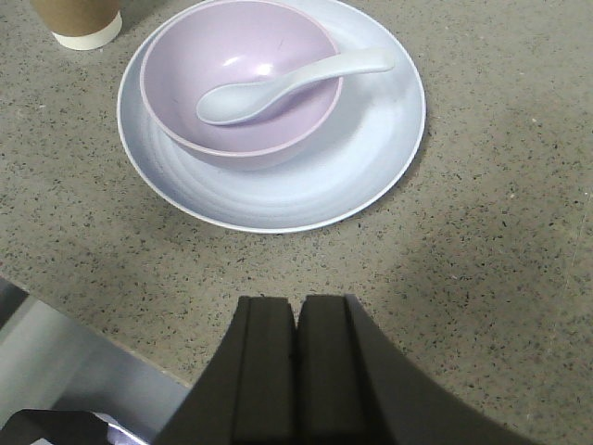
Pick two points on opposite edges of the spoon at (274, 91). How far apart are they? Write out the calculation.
True span ≈ 15.4 cm
Edges: (196, 113), (394, 60)
Span in the image = √((394 − 196)² + (113 − 60)²) = 205 px
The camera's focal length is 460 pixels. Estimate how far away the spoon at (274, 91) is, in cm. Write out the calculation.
Distance from the camera = focal length × true span / span in the image = 460 × 15.4 / 205 = 34.6 cm
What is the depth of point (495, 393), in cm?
27.7
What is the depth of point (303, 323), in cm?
10.0
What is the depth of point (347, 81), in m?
0.378
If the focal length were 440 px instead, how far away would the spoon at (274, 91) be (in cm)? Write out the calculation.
Distance from the camera = focal length × true span / span in the image = 440 × 15.4 / 205 = 33.1 cm
